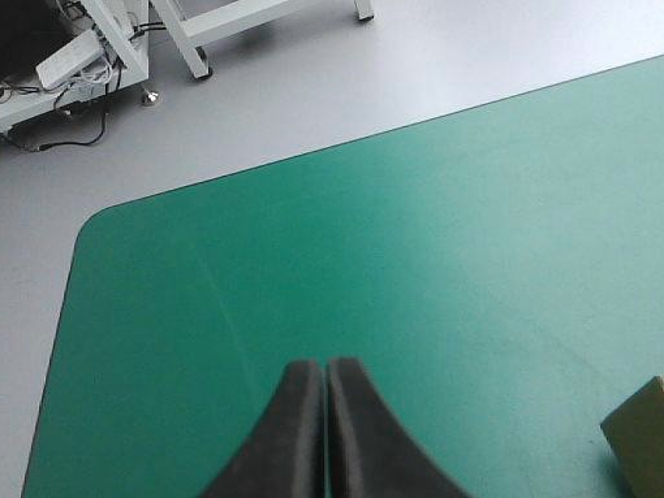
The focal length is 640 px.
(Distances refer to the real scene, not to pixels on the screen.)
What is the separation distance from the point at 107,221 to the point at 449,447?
1.272ft

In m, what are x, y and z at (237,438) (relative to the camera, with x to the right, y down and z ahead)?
(-0.064, 0.130, 0.442)

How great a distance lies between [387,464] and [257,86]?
1.88 meters

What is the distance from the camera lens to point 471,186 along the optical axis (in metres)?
0.51

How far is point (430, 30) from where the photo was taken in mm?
1768

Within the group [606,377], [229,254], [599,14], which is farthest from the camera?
[599,14]

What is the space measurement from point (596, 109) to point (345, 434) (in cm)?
49.0

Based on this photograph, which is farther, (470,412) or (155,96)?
(155,96)

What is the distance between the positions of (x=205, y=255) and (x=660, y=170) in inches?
14.03

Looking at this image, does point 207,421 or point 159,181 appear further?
point 159,181

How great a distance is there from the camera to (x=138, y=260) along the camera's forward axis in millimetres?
570

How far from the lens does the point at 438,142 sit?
1.785ft

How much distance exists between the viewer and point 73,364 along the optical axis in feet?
1.72

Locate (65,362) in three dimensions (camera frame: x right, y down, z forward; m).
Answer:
(-0.218, 0.093, 0.527)

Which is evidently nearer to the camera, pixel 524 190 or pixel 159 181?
pixel 524 190

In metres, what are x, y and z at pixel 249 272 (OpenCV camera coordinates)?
(-0.068, 0.019, 0.524)

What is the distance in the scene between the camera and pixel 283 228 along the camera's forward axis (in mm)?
541

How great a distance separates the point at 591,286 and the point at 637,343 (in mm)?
47

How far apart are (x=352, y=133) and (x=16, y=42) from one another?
3.418ft

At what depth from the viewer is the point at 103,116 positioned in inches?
80.02

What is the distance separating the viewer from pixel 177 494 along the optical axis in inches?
17.01

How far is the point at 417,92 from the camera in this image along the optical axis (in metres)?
1.65

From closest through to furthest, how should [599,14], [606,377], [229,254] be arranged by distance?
1. [606,377]
2. [229,254]
3. [599,14]
